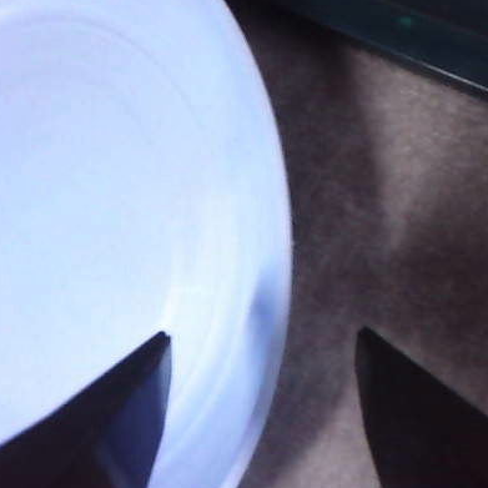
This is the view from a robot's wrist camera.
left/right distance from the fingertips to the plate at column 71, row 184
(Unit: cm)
Left: 5.8 cm

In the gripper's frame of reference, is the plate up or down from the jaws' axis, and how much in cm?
Up: 1.9 cm

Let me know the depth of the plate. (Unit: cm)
16.9 cm

